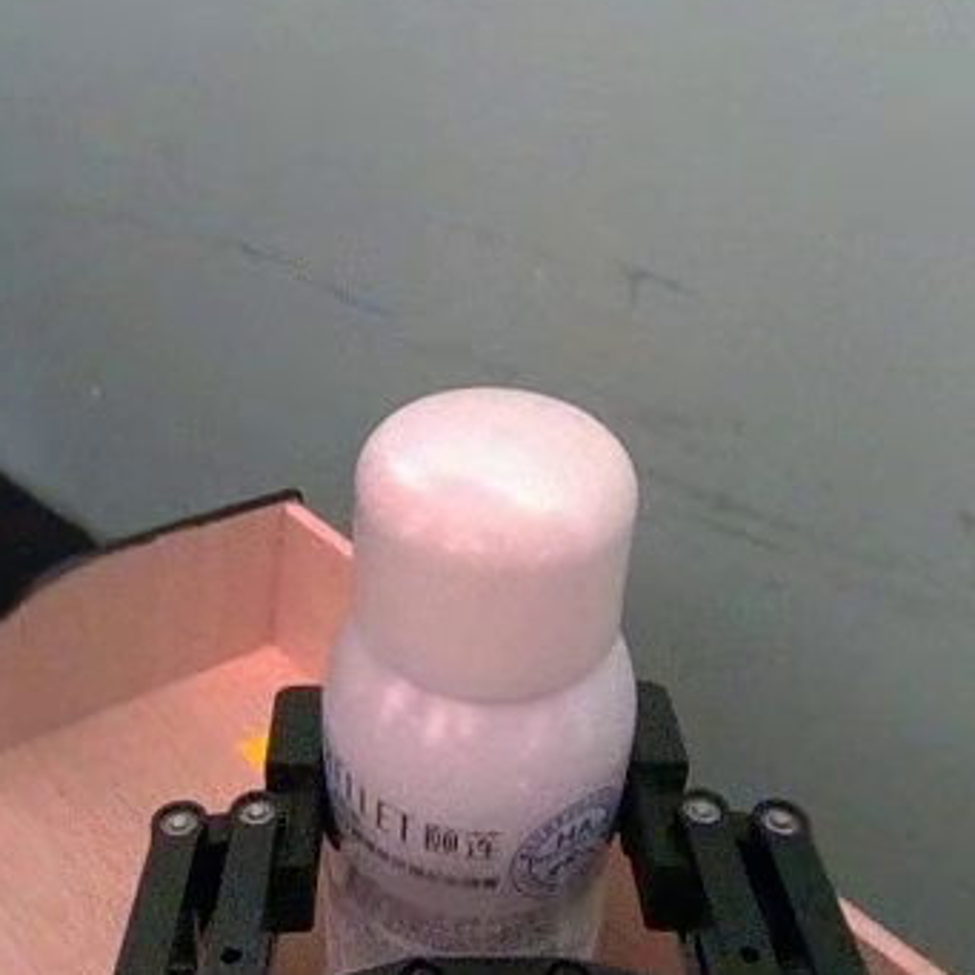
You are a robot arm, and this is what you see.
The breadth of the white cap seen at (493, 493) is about 0.032 m.
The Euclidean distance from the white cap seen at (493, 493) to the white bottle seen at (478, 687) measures 0.024 m.
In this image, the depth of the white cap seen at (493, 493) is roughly 0.124 m.
